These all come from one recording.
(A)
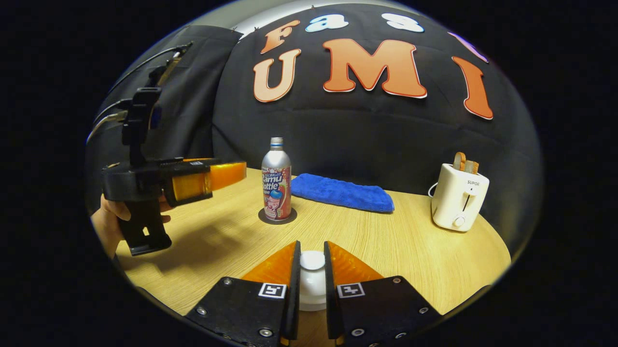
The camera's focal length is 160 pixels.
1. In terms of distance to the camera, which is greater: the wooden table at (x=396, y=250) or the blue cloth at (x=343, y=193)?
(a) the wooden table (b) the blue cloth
(b) the blue cloth
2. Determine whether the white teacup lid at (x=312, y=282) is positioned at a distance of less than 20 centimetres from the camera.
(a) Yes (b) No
(a) Yes
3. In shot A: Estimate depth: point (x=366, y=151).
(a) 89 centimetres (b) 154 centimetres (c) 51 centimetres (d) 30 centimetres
(c) 51 centimetres
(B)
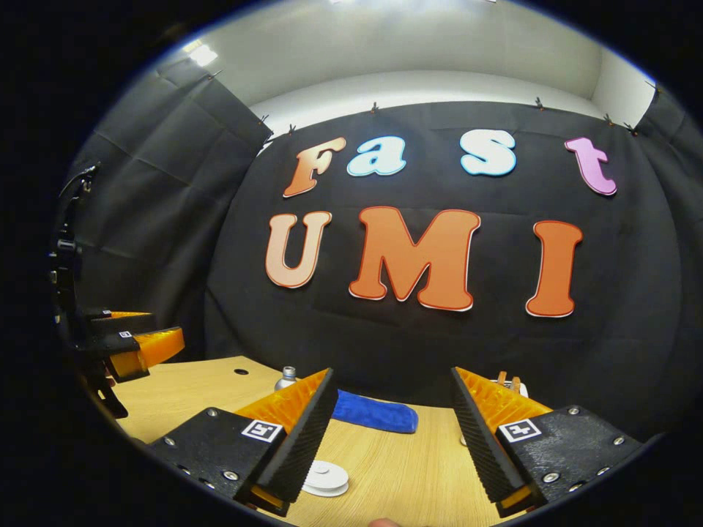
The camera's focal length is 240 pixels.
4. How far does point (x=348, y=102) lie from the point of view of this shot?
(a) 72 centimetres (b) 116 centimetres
(b) 116 centimetres
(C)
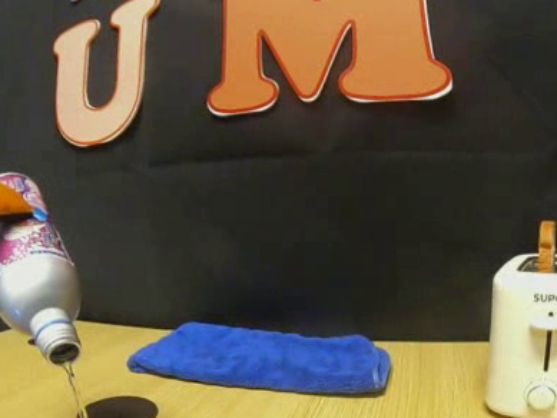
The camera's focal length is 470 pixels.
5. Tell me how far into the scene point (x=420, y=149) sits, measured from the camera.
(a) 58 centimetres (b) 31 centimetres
(a) 58 centimetres
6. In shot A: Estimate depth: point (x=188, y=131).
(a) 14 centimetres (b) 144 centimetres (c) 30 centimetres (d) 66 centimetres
(d) 66 centimetres
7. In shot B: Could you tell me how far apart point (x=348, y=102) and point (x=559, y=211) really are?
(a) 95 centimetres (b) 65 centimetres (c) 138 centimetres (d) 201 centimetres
(c) 138 centimetres
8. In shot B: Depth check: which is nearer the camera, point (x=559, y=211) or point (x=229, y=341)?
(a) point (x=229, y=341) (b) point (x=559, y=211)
(b) point (x=559, y=211)
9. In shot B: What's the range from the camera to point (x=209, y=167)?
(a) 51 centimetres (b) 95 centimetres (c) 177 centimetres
(b) 95 centimetres
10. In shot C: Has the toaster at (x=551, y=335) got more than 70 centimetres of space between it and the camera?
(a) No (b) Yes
(a) No
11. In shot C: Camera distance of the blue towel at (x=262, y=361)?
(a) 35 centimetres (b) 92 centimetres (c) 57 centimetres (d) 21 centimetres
(c) 57 centimetres
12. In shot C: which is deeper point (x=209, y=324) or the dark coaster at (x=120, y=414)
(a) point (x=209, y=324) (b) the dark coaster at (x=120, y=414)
(a) point (x=209, y=324)
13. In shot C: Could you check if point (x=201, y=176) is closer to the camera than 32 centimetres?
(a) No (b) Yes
(a) No
